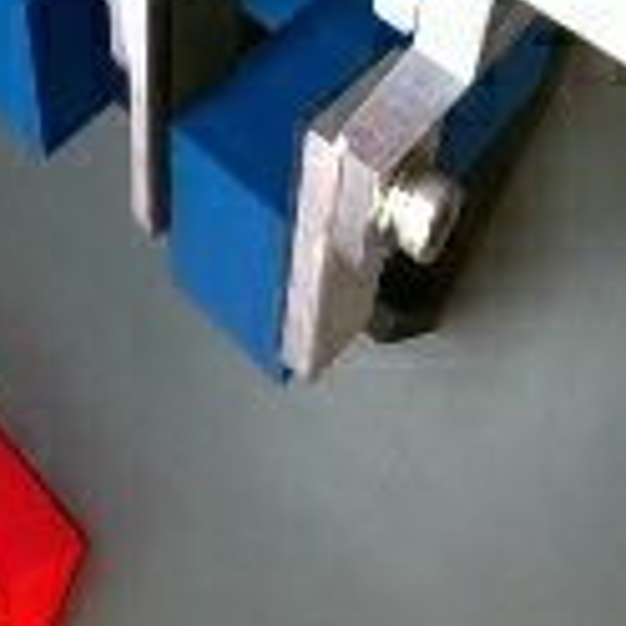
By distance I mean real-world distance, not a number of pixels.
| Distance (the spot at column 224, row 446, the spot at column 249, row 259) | 12.4 cm |
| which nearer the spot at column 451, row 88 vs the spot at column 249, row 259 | the spot at column 451, row 88 |
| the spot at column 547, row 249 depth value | 22.7 cm |
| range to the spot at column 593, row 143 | 22.3 cm |
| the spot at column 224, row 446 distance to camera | 26.5 cm |
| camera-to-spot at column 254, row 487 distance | 26.1 cm |
